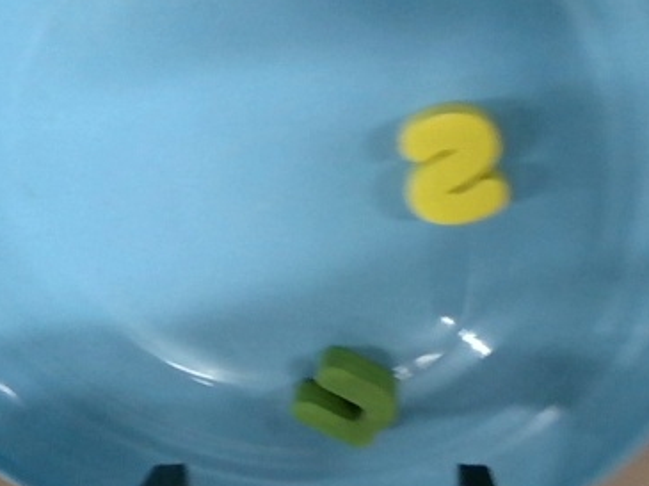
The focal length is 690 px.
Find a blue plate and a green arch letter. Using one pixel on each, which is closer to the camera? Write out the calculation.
Blue plate: pixel (4, 157), depth ~ 15.2 cm
Green arch letter: pixel (345, 397), depth ~ 17.4 cm
Depths: 15.2 < 17.4
Closer to the camera: blue plate
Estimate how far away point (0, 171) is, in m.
0.153
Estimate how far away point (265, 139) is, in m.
0.146
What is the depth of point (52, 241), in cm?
16.2
